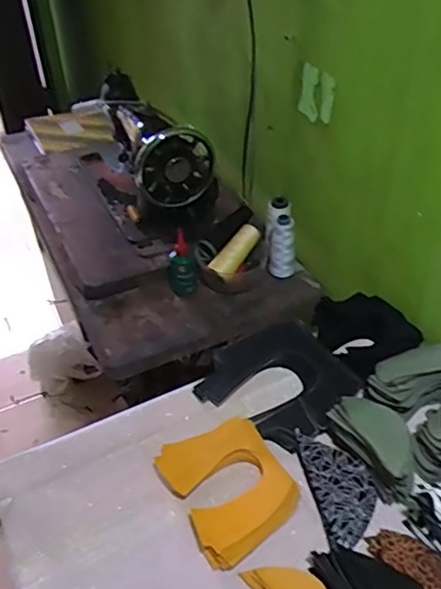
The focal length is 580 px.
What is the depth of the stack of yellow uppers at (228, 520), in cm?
67.8
